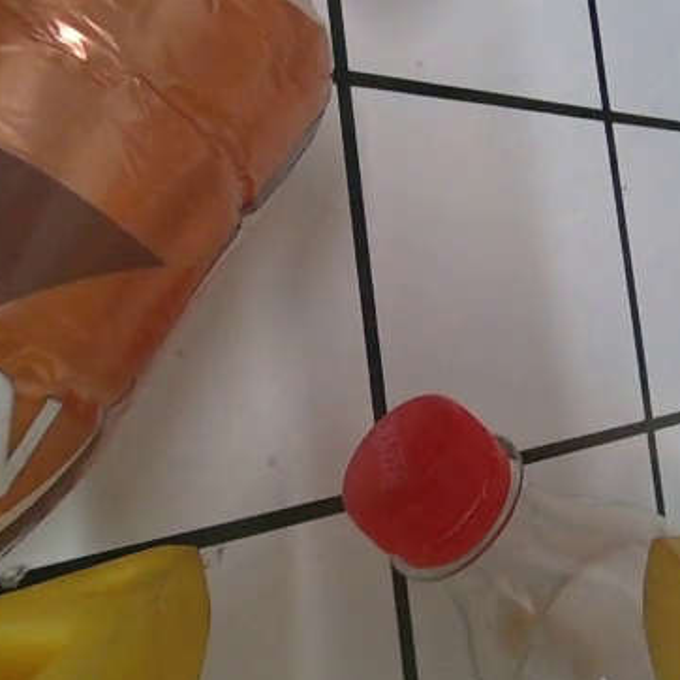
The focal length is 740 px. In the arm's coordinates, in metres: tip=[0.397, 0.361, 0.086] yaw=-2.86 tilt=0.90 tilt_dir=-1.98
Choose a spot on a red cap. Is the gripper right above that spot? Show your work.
Red cap: at (427, 487)
Spot straight below the gripper: (204, 535)
Error right in the image ≈ 0.025 m
Error up in the image ≈ 0.010 m
Image right, in the arm's axes = (cos(yaw), sin(yaw)) = (cos(-2.86), sin(-2.86)) = (-0.961, -0.278)
Image up, in the arm's axes = (-sin(yaw), cos(yaw)) = (0.278, -0.961)
Move = error right × image right + error up × image up = 0.025 × (-0.961, -0.278) + 0.010 × (0.278, -0.961) = (-0.021, -0.017) m
Goal = tip + move = (0.397, 0.361) + (-0.021, -0.017) = (0.376, 0.344) m
Length of the move = √((-0.021)² + (-0.017)²) = 0.027 m
Lined up (within 0.02 m)? 0.027 ≥ 0.02, so no
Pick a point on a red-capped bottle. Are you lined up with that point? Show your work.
Red-capped bottle: at (543, 570)
Spot straight below the gripper: (204, 535)
Error right in the image ≈ 0.094 m
Error up in the image ≈ -0.016 m
Image right, in the arm's axes = (cos(yaw), sin(yaw)) = (cos(-2.86), sin(-2.86)) = (-0.961, -0.278)
Image up, in the arm's axes = (-sin(yaw), cos(yaw)) = (0.278, -0.961)
Move = error right × image right + error up × image up = 0.094 × (-0.961, -0.278) + (-0.016) × (0.278, -0.961) = (-0.095, -0.011) m
Goal = tip + move = (0.397, 0.361) + (-0.095, -0.011) = (0.302, 0.350) m
Length of the move = √((-0.095)² + (-0.011)²) = 0.096 m
Lined up (within 0.02 m)? 0.096 ≥ 0.02, so no
